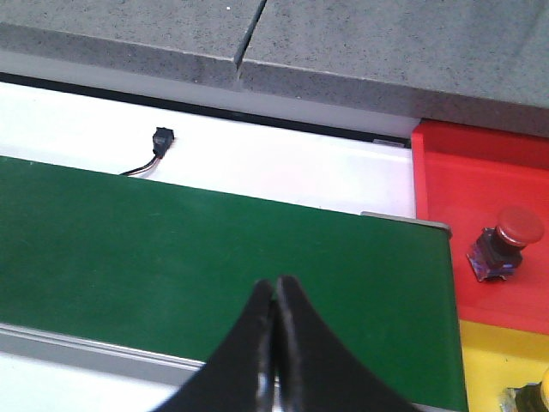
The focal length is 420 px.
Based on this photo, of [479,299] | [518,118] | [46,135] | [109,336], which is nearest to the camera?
[109,336]

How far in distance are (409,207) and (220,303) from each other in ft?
0.841

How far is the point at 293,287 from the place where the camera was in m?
0.106

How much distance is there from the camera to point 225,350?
3.07 inches

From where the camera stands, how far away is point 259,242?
34.9cm

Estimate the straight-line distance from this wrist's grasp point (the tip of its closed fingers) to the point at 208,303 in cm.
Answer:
20.9

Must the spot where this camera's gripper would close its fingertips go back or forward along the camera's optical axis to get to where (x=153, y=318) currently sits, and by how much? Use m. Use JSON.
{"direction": "forward", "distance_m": 0.187}

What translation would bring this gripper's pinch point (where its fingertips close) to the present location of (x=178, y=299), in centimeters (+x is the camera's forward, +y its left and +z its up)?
(19.8, 7.2, -4.5)

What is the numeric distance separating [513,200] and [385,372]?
0.987ft

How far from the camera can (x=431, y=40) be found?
1.700 ft

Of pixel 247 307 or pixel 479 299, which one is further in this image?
pixel 479 299

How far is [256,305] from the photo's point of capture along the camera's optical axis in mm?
95

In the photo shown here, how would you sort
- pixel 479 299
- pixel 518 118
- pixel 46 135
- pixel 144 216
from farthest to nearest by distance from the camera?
pixel 46 135, pixel 518 118, pixel 479 299, pixel 144 216

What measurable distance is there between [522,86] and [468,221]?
15.8 cm

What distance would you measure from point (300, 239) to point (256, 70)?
21.9 centimetres

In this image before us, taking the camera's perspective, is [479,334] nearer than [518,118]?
Yes

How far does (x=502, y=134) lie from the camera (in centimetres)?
48.8

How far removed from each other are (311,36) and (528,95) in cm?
24.7

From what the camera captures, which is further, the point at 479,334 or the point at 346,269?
the point at 479,334

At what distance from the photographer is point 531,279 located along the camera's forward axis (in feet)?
1.372

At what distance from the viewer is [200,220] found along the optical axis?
0.360 metres

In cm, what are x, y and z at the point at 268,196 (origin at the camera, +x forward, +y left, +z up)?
(47.0, 0.3, 0.0)

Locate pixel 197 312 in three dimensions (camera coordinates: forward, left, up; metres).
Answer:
(0.309, 0.054, -0.085)

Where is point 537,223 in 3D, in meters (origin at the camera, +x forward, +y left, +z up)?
(0.367, -0.228, -0.024)

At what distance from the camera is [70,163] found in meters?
0.485

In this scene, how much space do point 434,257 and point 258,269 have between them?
5.72 inches

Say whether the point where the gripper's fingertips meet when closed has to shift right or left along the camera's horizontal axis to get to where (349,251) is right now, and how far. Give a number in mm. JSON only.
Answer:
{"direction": "right", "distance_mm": 61}
